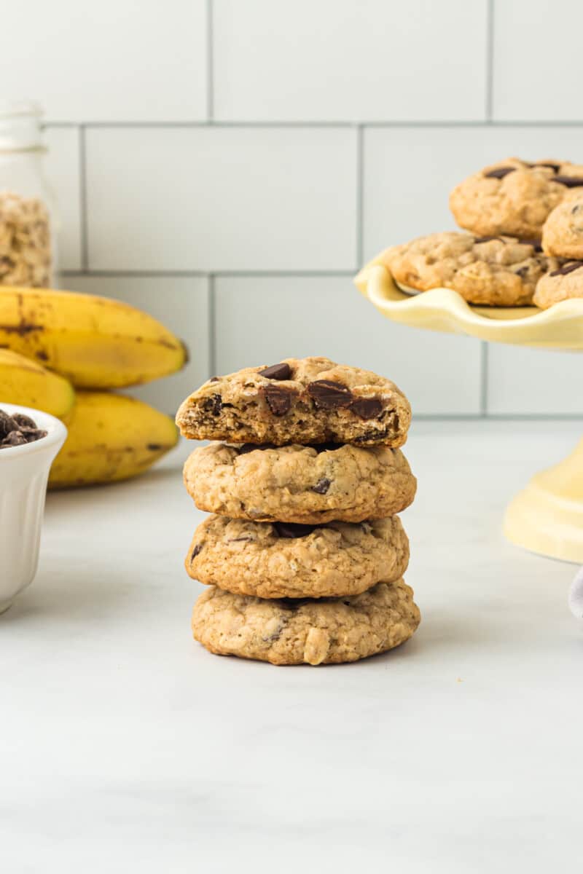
Input: Which one's nearer, the stack of cookies seen at 299,512 or the spot at 95,346?
Output: the stack of cookies seen at 299,512
Input: Which one's nearer, the spot at 100,438 or the spot at 390,650?
Output: the spot at 390,650
Input: how far is it the cookie seen at 297,406 to the stack of cookies seen at 299,512
In metres, please.
Output: 0.033 m
Input: what is distance between the spot at 390,650 and the spot at 100,438
In metres, please.
Output: 0.231 m
Input: Check whether the distance from the camera to the cookie seen at 297,406 is below 0.67 m.
Output: yes
Input: What depth does the camera see the spot at 226,419 at, in metres?
Output: 0.533 m
